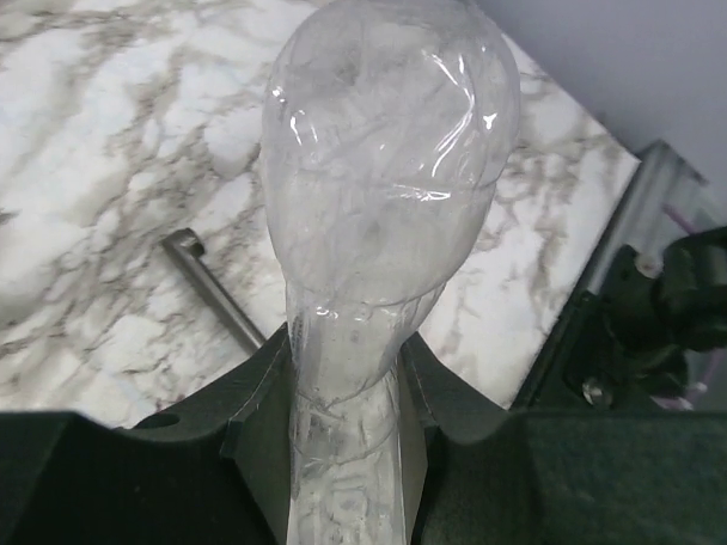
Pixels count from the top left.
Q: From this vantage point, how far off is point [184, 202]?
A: ~365 mm
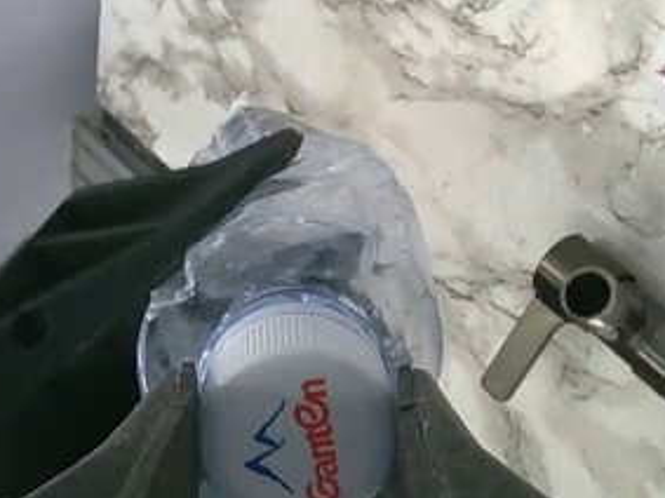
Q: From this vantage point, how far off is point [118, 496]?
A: ~93 mm
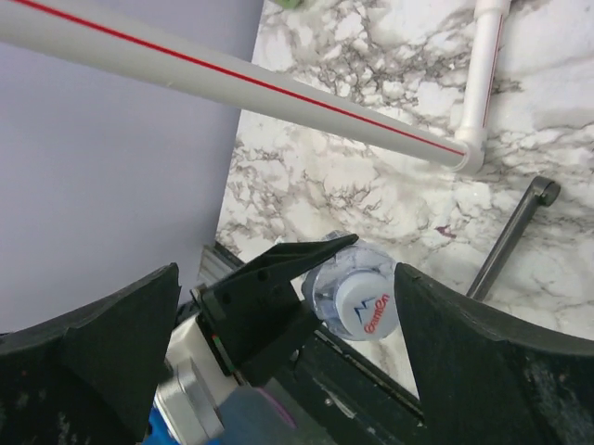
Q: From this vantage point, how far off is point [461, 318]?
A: ~88 mm
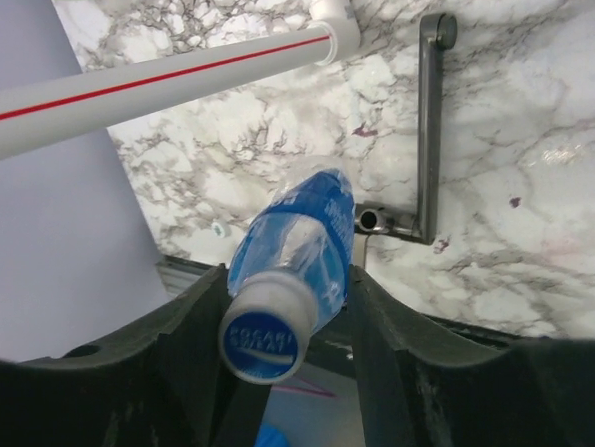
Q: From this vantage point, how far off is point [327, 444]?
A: ~718 mm
